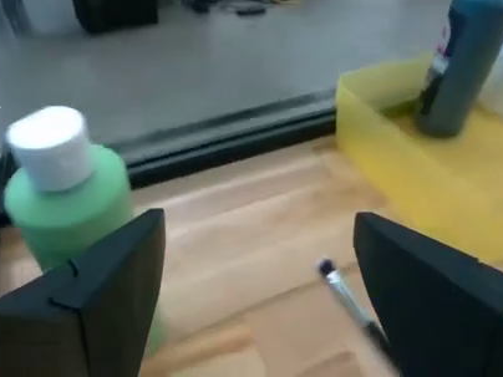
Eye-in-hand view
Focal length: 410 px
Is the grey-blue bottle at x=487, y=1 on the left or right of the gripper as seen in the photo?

Right

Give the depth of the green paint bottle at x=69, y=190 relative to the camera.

152 mm

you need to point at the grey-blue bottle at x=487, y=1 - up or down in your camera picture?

Up

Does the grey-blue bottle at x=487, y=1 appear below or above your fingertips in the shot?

Above

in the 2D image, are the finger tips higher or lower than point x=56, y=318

Higher

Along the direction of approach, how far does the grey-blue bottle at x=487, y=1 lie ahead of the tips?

238 mm

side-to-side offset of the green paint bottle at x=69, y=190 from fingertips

Left 69 mm

